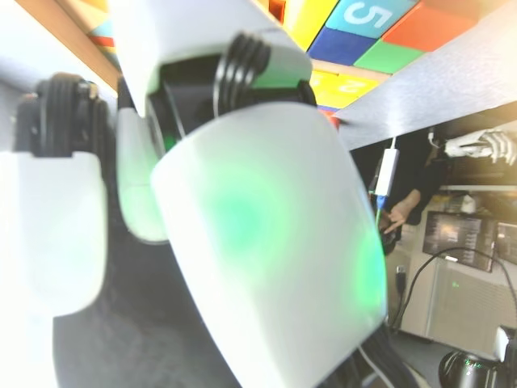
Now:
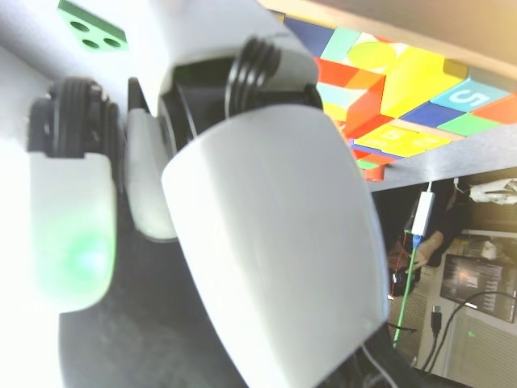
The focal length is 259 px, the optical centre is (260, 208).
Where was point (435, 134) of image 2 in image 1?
[357, 75]
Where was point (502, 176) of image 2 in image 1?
[475, 127]
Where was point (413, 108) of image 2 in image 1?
[314, 38]
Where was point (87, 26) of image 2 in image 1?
out of view
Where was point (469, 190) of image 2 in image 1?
[445, 145]
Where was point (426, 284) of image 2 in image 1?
[409, 241]
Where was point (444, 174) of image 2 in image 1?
[404, 127]
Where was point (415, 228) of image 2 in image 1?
[379, 188]
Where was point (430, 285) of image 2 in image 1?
[413, 242]
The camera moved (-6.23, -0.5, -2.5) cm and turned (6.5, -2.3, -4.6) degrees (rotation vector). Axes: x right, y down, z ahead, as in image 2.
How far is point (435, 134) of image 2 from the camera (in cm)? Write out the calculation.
In image 1: (357, 75)
Lens distortion: too large to triangulate
Depth by eye ≈ 19.9 cm
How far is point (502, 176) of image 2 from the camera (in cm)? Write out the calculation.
In image 1: (475, 127)
Lens distortion: too large to triangulate
Depth by eye ≈ 83.5 cm
